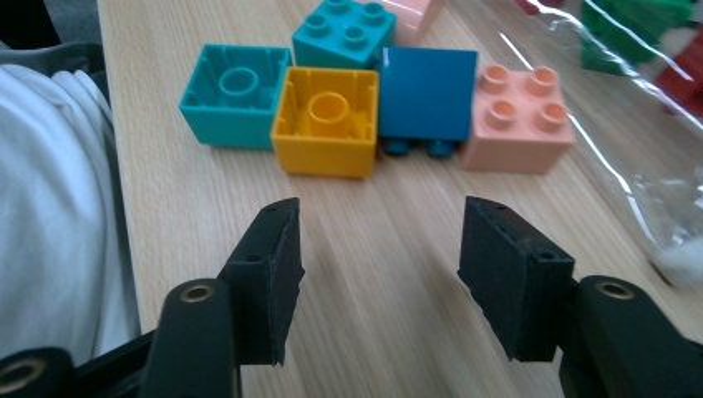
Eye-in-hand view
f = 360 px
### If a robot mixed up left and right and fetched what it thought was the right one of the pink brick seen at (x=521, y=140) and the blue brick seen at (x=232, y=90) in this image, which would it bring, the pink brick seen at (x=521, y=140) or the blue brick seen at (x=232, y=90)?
the blue brick

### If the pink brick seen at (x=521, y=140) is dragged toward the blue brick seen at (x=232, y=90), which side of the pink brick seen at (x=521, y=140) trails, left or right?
right

